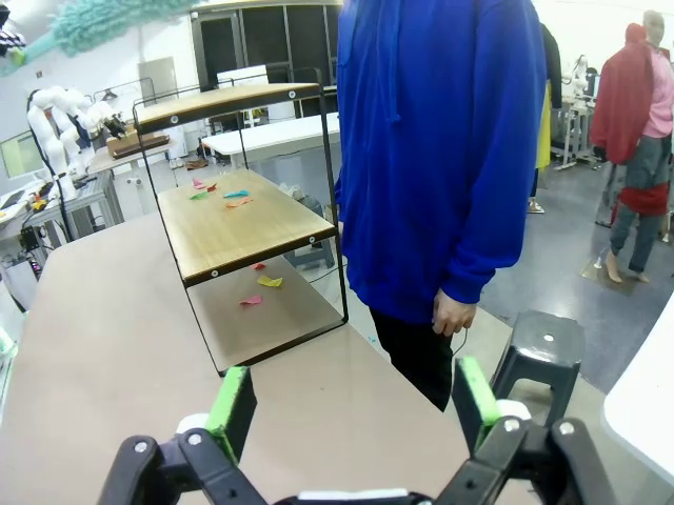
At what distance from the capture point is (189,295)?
676 millimetres

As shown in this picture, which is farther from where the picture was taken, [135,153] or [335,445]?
[135,153]

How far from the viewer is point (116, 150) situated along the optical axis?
2062mm

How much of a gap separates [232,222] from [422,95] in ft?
1.11

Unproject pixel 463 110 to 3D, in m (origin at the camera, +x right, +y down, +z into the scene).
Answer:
(0.184, -0.220, 0.502)

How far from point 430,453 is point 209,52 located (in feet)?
24.22

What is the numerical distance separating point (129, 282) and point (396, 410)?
24.49 inches

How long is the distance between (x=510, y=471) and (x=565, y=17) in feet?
18.69

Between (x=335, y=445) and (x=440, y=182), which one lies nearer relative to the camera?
(x=335, y=445)

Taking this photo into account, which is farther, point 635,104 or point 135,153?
point 135,153

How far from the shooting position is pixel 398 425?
1.323ft

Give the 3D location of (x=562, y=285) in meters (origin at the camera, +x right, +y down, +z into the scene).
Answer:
(1.266, 0.133, 1.869)

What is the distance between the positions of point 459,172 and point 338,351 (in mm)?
327

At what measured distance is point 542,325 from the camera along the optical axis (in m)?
1.12

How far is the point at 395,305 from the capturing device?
75.8 cm

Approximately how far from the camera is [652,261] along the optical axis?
6.305 ft

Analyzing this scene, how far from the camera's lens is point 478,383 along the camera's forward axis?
0.374 feet

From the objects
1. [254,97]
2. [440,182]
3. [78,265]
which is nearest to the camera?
[254,97]

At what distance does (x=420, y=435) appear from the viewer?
0.39 meters

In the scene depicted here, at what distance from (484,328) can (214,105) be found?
1.62 m

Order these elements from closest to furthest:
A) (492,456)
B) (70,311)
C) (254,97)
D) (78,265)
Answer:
(492,456), (254,97), (70,311), (78,265)

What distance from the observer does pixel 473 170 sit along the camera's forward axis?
55.0cm

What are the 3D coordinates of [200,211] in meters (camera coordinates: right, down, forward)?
(-0.224, -0.082, 0.591)
